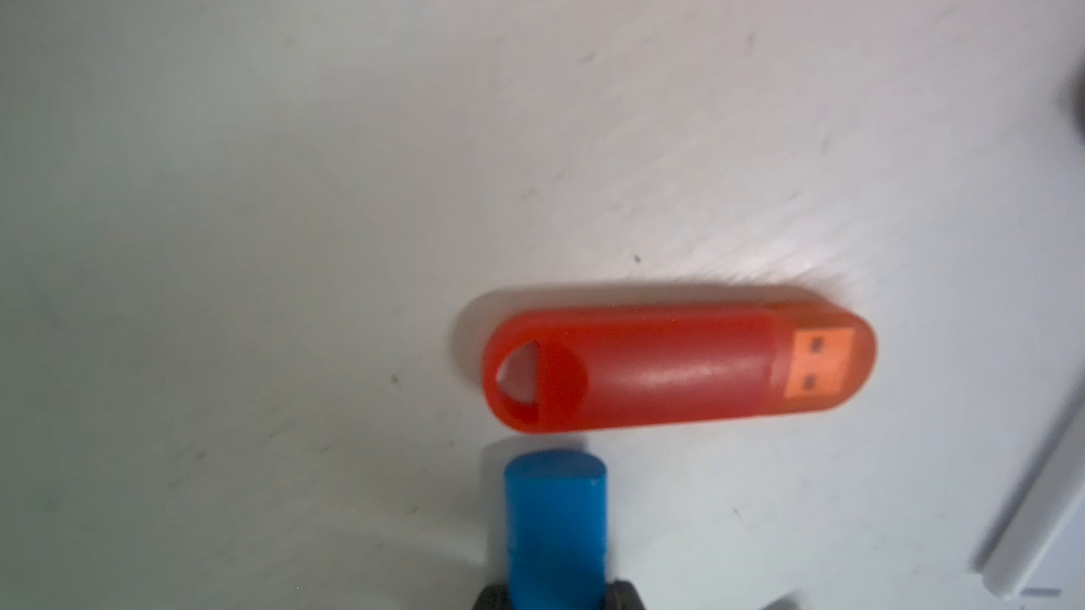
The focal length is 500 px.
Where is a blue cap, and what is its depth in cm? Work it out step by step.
Pixel: (553, 524)
Opposite edges: (508, 586), (606, 585)
Size in pixels = √((606 - 508)² + (586 - 585)²) = 98 px
Actual size ≈ 1.7 cm
Distance from the camera = focal length · actual size / size in pixels = 500 · 1.7 / 98 = 8.7 cm
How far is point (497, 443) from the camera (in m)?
0.084
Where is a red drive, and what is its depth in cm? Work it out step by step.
Pixel: (674, 365)
Opposite edges: (676, 305), (683, 422)
Size in pixels = √((683 - 676)² + (422 - 305)²) = 117 px
Actual size ≈ 1.7 cm
Distance from the camera = focal length · actual size / size in pixels = 500 · 1.7 / 117 = 7.3 cm
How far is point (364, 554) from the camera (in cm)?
8.7
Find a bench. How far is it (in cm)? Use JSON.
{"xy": [165, 193], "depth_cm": 6.2}
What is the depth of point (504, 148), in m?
0.066
